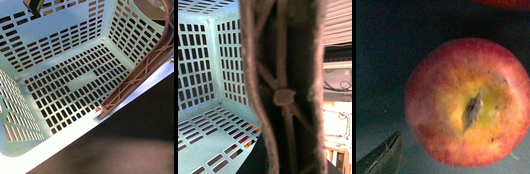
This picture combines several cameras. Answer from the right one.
Question: Would you mind estimating how wide the apple @ (469, 100) is, in mm? Number only.
Answer: 61

